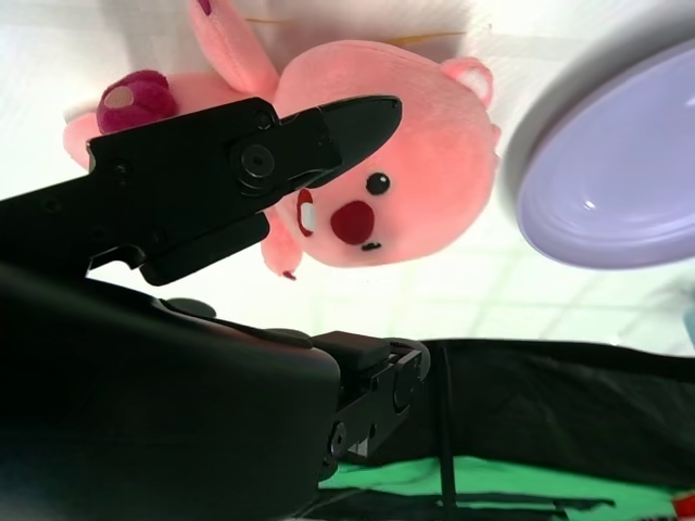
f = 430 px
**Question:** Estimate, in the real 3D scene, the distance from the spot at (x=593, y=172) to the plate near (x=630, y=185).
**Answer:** About 3.4 cm.

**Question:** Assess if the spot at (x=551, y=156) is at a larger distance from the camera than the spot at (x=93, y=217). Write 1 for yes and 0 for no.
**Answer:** 1

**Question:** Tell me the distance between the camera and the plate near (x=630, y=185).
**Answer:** About 29.8 cm.

